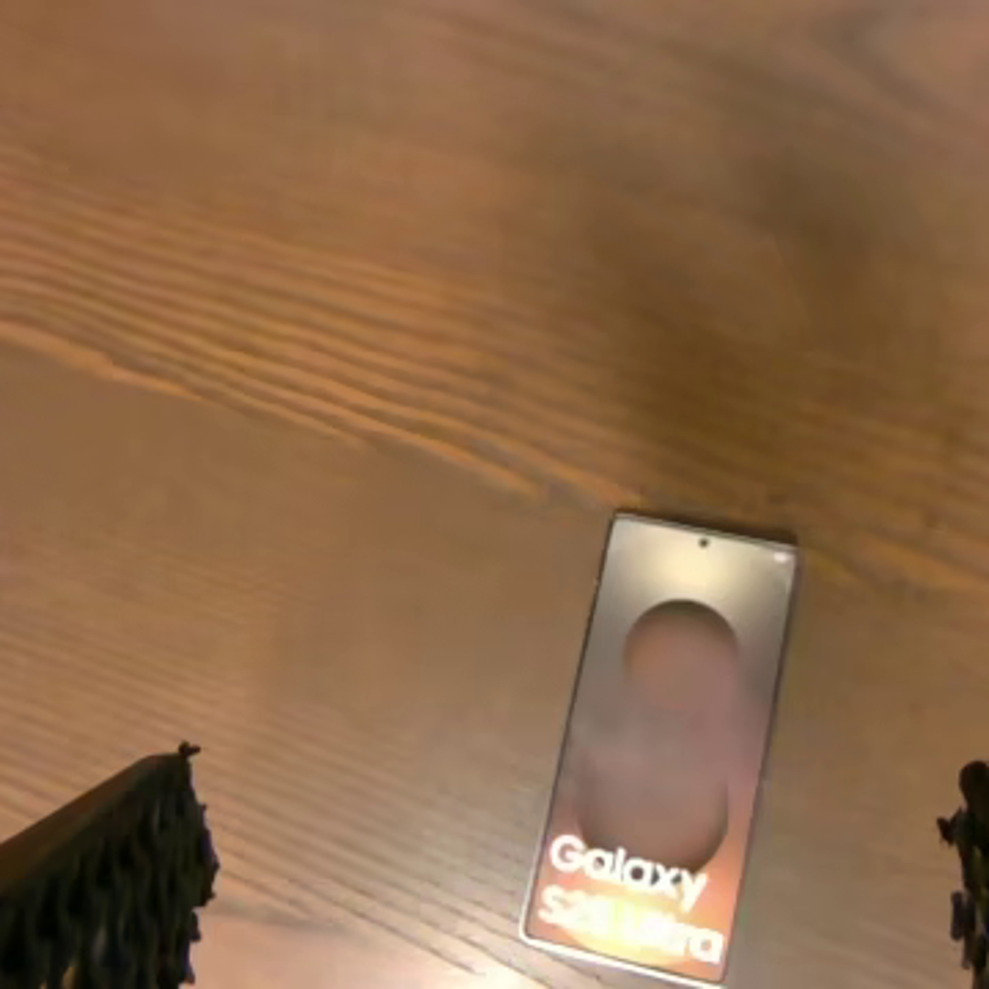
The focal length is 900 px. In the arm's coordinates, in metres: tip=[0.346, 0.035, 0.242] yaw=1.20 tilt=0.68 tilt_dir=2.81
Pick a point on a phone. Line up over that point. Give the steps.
Phone: pixel (641, 855)
Spot straight below the gripper: (620, 728)
Gap right in the picture ≈ 0.009 m
Gap up in the picture ≈ -0.046 m
Picture right, in the arm's axes = (cos(yaw), sin(yaw)) = (cos(1.20), sin(1.20)) = (0.362, 0.932)
Picture up, in the arm's axes = (-sin(yaw), cos(yaw)) = (-0.932, 0.362)
Move = gap right × picture right + gap up × picture up = 0.009 × (0.362, 0.932) + (-0.046) × (-0.932, 0.362) = (0.046, -0.008) m
New position = tip + move = (0.346, 0.035) + (0.046, -0.008) = (0.392, 0.027) m
Length of the move = √(0.046² + (-0.008)²) = 0.047 m
Already lined up (within 0.02 m)? 0.047 ≥ 0.02, so no
